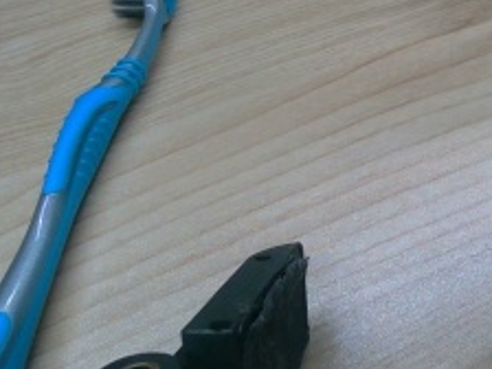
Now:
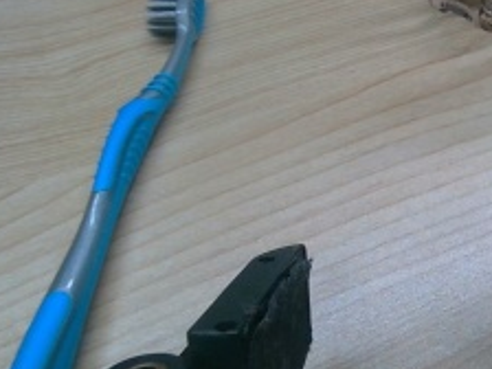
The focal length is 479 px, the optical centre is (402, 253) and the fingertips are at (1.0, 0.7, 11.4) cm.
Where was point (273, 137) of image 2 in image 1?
[252, 126]
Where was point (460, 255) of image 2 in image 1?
[465, 256]
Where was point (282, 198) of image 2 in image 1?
[262, 195]
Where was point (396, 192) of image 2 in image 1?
[391, 184]
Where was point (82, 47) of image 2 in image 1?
[43, 33]
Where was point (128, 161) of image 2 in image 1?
[85, 158]
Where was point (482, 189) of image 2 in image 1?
[490, 178]
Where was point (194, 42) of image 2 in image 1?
[165, 24]
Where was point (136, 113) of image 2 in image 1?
[95, 103]
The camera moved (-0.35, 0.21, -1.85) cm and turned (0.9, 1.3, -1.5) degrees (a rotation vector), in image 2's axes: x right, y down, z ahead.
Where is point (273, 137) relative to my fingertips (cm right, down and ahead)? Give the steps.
Same point in image 1: (252, 126)
Lens distortion: small
Corrected for the turn = (252, 126) rotated by (-0.9, -1.3, 1.5) degrees = (244, 129)
Shift in x = 244 - 273 = -29 px
Pixels from centre = 244 - 402 = -158 px
Depth = (focal length × move right - pixels from centre × move ahead) / shift = (479 × (-0.35) - (-158) × (-1.85)) / (-29) = (-167.65 - 292.3) / (-29) = -459.95 / (-29) = 15.9 cm
Right of the camera = (x - centre x) × depth / focal length = (273 - 402) × 15.9 / 479 = -4.3 cm
Down from the camera = (y - centre y) × depth / focal length = (137 - 253) × 15.9 / 479 = -3.9 cm
Offset = (right, down, depth) - fingertips = (-4.3, -3.9, 15.9) - (1.0, 0.7, 11.4) = (-5.3, -4.6, 4.5) cm
Between the fingers? no
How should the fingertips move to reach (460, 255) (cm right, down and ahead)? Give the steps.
Same point in image 1: (465, 256)
Lens distortion: small, but there's too little parallax to triangulate reliably
Estimated depth ≈ 13.6 cm
Right of the camera = (x - centre x) × depth / focal length = (460 - 402) × 13.6 / 479 = 1.6 cm
Down from the camera = (y - centre y) × depth / focal length = (255 - 253) × 13.6 / 479 = 0.1 cm
Offset = (right, down, depth) - fingertips = (1.6, 0.1, 13.6) - (1.0, 0.7, 11.4) = (0.6, -0.6, 2.2) cm
Between the fingers? no
